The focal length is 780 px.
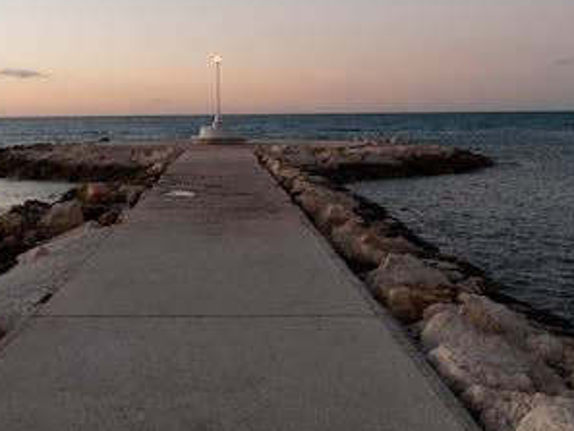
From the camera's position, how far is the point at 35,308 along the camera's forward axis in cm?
596

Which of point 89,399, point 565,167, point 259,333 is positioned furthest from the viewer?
point 565,167

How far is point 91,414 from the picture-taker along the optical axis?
389 centimetres

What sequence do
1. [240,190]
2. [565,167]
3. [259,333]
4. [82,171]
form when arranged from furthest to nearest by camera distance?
1. [565,167]
2. [82,171]
3. [240,190]
4. [259,333]

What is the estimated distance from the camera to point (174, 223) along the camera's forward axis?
1023cm

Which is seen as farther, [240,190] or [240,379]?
[240,190]

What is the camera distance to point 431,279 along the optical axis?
8.11m

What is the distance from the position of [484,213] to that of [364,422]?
1713 cm

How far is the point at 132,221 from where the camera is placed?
10481 mm

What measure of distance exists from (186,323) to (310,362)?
1.13 metres

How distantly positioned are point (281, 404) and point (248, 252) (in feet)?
13.8

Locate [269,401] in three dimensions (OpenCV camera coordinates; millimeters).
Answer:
(-102, 969, 4167)

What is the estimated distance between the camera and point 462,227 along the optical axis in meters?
18.2

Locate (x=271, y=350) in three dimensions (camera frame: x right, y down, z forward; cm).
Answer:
(-11, 85, 501)

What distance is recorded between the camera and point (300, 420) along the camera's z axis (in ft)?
12.9

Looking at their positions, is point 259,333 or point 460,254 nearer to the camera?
point 259,333

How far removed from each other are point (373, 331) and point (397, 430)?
167 centimetres

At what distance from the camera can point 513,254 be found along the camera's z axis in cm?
1496

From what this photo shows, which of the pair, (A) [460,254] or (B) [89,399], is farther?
(A) [460,254]

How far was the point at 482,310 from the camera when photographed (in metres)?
6.95

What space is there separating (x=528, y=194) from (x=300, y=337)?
20935mm

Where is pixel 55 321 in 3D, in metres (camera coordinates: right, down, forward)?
(-1.70, 0.78, 5.57)

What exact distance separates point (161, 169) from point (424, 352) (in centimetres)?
1523
